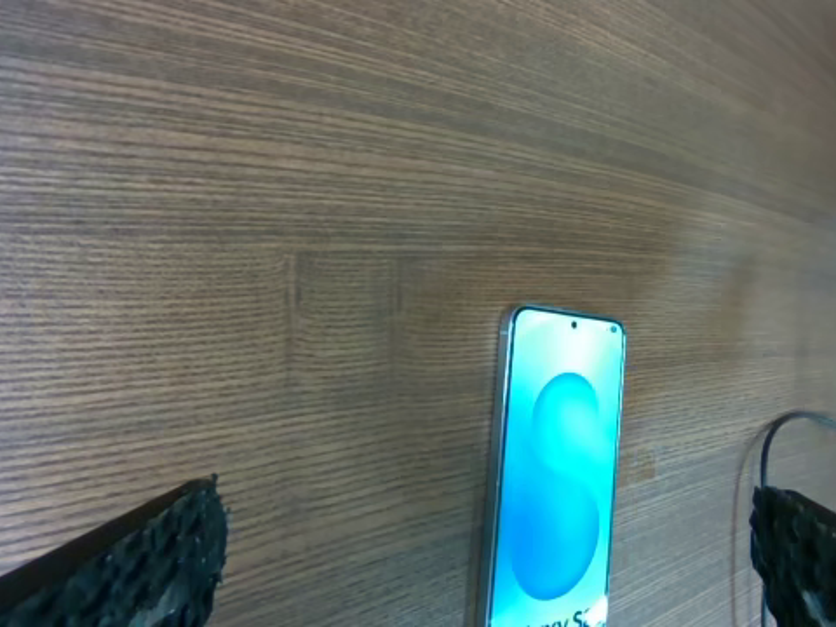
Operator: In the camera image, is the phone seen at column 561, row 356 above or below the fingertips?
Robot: above
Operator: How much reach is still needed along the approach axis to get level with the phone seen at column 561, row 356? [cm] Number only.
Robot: 13.6
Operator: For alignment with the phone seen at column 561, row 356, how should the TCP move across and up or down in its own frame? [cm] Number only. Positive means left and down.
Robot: -2.7, 4.8
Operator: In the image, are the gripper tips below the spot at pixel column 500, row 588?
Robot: no
